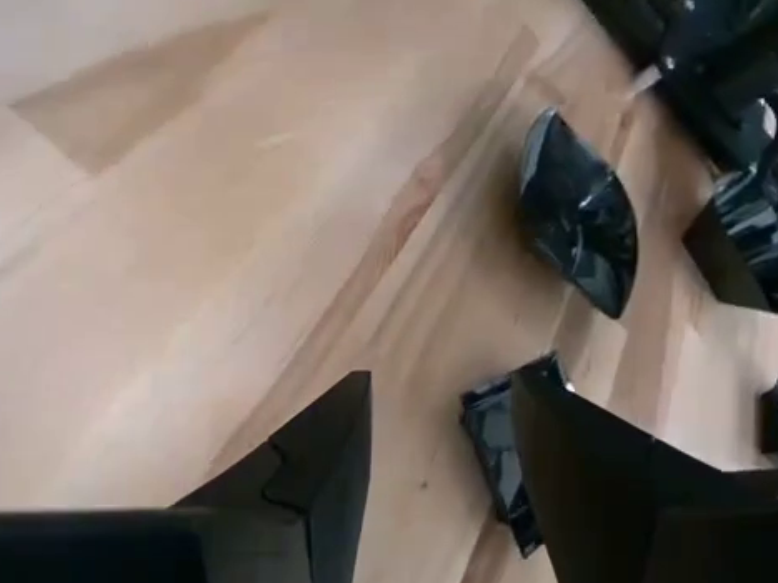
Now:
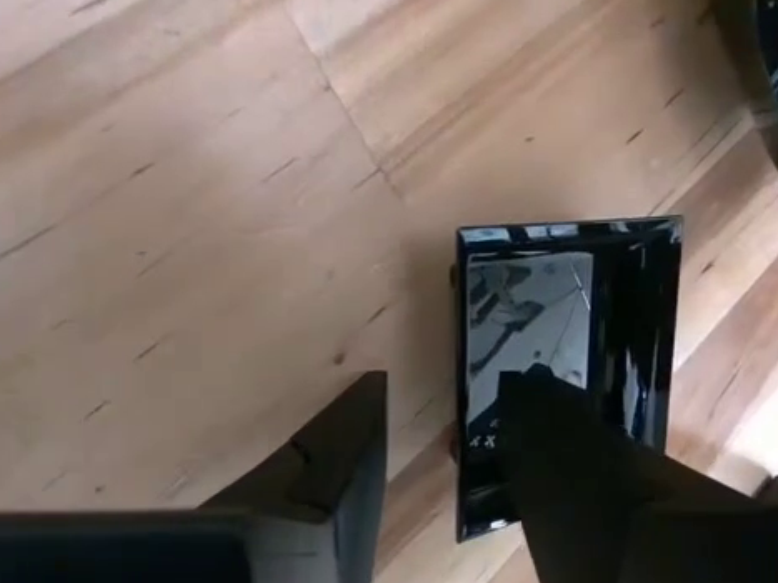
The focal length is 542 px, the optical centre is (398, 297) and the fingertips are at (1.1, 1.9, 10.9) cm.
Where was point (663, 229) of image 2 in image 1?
[554, 359]
